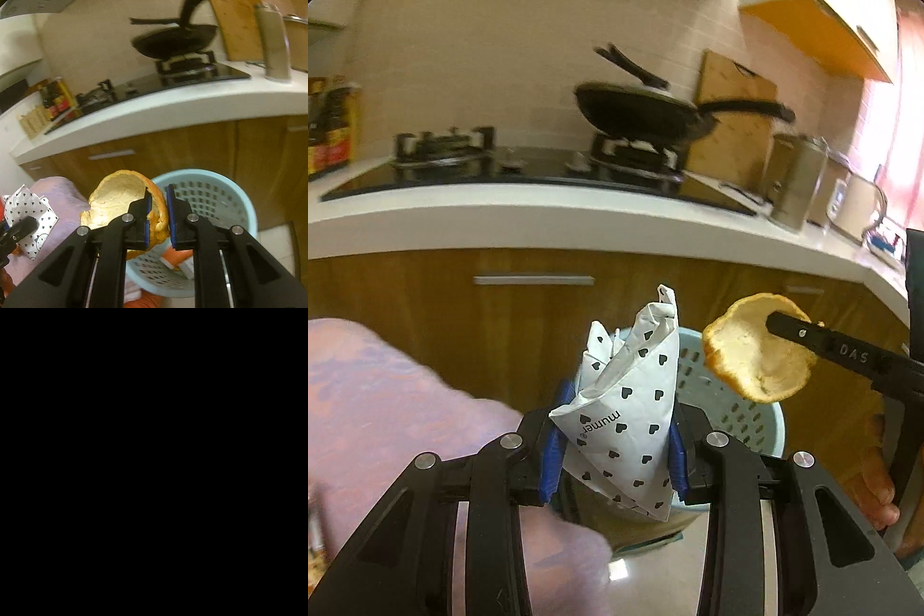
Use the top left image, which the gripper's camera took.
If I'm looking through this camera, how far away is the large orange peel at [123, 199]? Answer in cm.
13.1 cm

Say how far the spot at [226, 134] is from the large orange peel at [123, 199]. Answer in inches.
9.5 in

